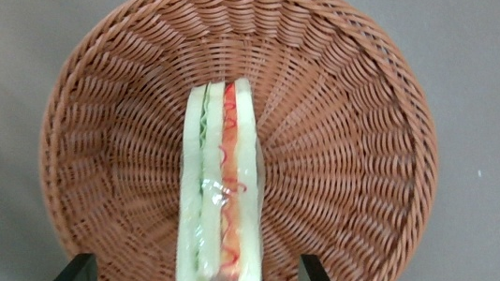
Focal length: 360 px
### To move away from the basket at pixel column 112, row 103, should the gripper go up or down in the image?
down

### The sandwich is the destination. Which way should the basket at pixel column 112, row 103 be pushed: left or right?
right

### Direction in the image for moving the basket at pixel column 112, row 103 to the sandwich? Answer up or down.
down

